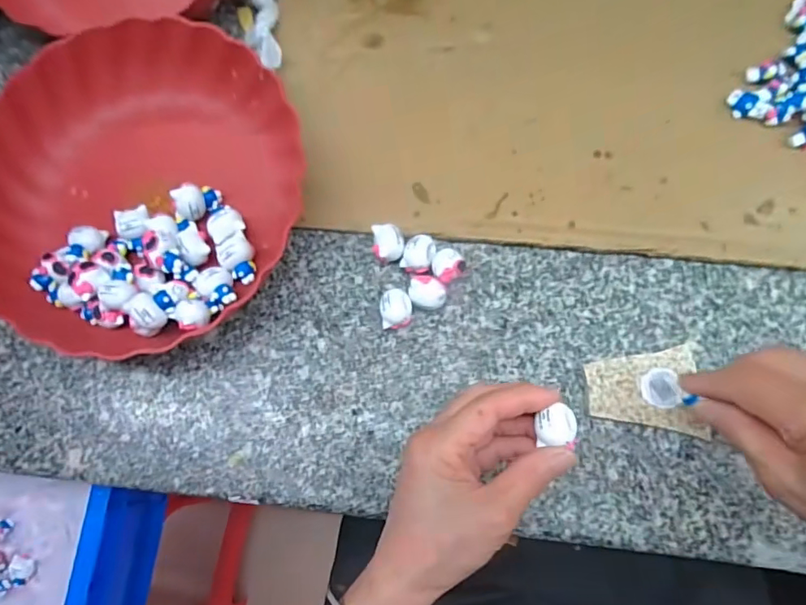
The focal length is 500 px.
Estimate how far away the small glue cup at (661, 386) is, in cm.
32.5
